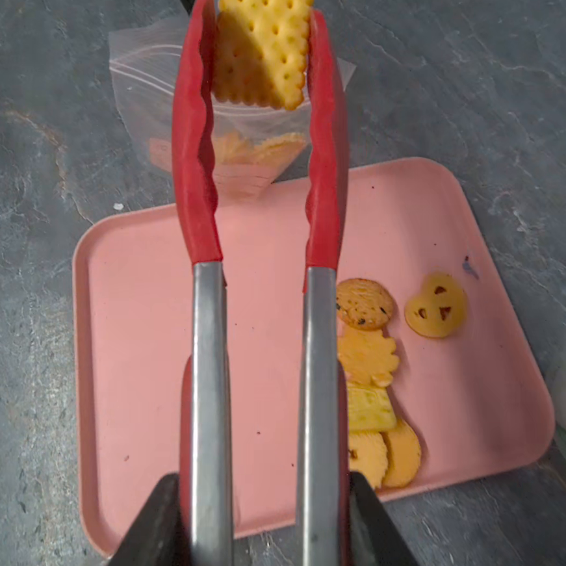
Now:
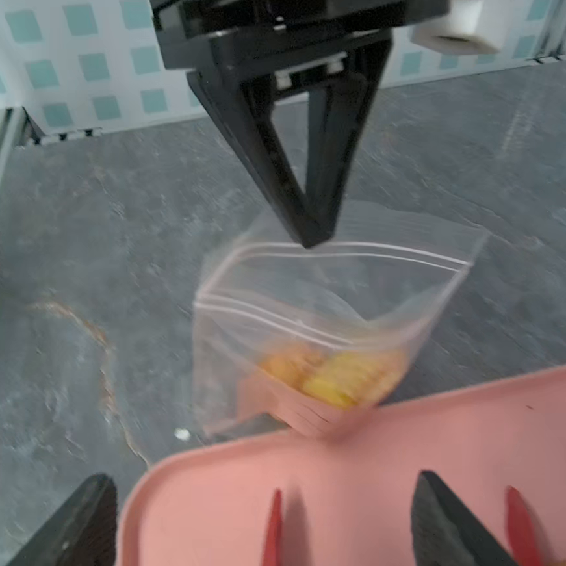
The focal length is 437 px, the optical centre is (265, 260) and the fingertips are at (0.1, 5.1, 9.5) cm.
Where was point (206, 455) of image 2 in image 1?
[134, 216]
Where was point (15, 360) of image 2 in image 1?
out of view
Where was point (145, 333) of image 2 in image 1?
[89, 135]
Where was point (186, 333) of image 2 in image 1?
[120, 134]
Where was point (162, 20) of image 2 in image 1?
out of view
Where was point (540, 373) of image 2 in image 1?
[385, 163]
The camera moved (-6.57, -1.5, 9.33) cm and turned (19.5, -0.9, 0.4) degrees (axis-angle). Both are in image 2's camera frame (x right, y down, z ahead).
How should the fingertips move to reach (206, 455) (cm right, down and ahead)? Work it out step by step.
Same point in image 1: (134, 216)
Lens distortion: small, but non-square pixels can throw off triangulation
Depth ~ 24.2 cm
Right of the camera ~ -3.2 cm
Down from the camera ~ 10.1 cm
From the fingertips = (right, down, depth) - fingertips = (-3.2, 10.1, 24.2) - (0.1, 5.1, 9.5) = (-3.3, 5.0, 14.7) cm
Between the fingers? no
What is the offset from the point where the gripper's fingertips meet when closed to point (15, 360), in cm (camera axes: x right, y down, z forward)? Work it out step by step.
Same point in image 1: out of view, so can't triangulate
Depth ~ 30.0 cm
Right of the camera ~ -17.2 cm
Down from the camera ~ 6.4 cm
From the fingertips = (right, down, depth) - fingertips = (-17.2, 6.4, 30.0) - (0.1, 5.1, 9.5) = (-17.3, 1.3, 20.5) cm
Between the fingers? no
